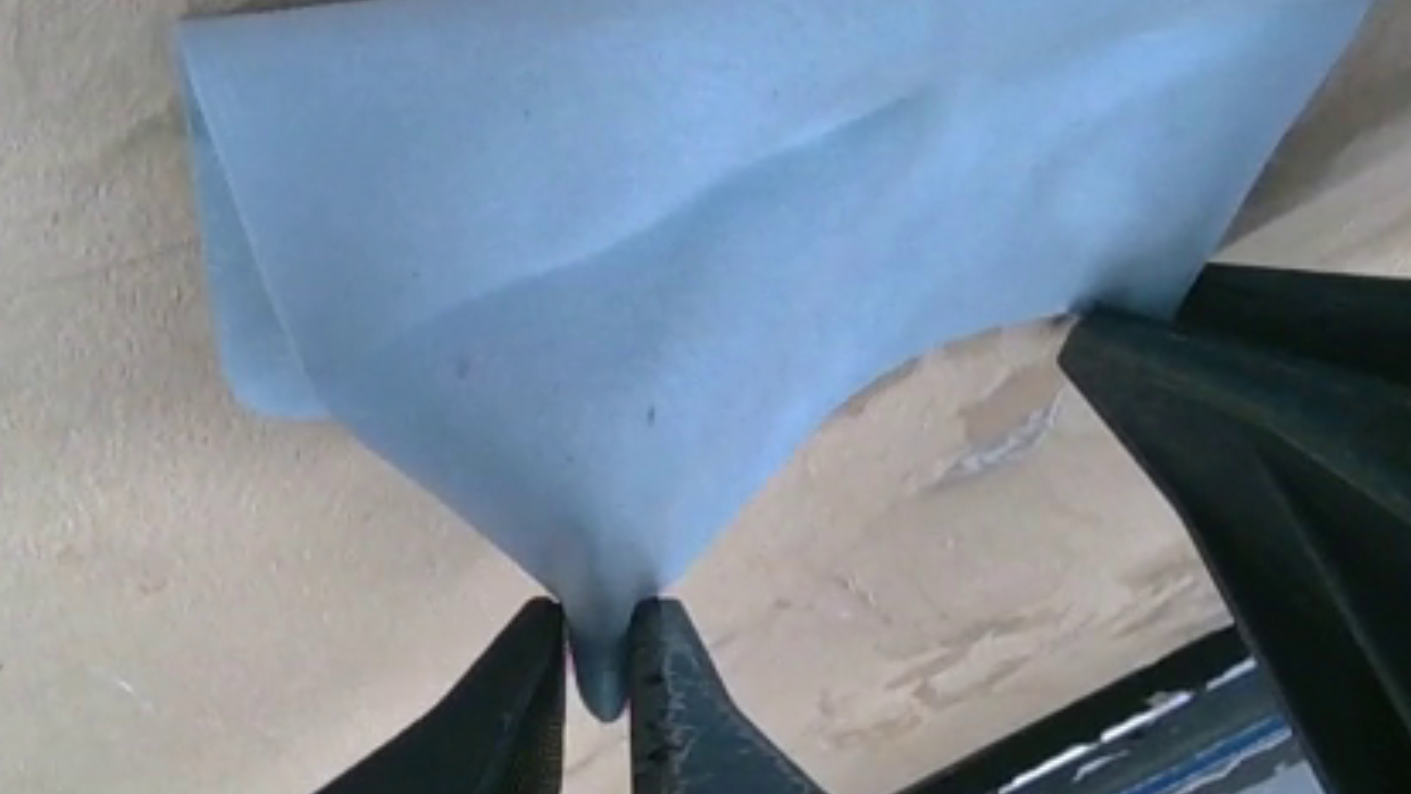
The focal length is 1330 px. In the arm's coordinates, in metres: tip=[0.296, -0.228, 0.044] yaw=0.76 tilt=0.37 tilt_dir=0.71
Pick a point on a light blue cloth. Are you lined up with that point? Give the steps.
Light blue cloth: pixel (577, 233)
Going straight down, the gripper lands at: (601, 630)
Error right in the picture ~ 0.007 m
Error up in the picture ~ 0.035 m
Picture right, in the arm's axes = (cos(yaw), sin(yaw)) = (cos(0.76), sin(0.76)) = (0.725, 0.689)
Picture up, in the arm's axes = (-sin(yaw), cos(yaw)) = (-0.689, 0.725)
Move = error right * picture right + error up * picture up = 0.007 * (0.725, 0.689) + 0.035 * (-0.689, 0.725) = (-0.019, 0.030) m
Goal = tip + move = (0.296, -0.228) + (-0.019, 0.030) = (0.277, -0.198) m
Distance to move = sqrt((-0.019)**2 + 0.030**2) = 0.036 m
Lined up (within 0.02 m)? 0.036 >= 0.02, so no
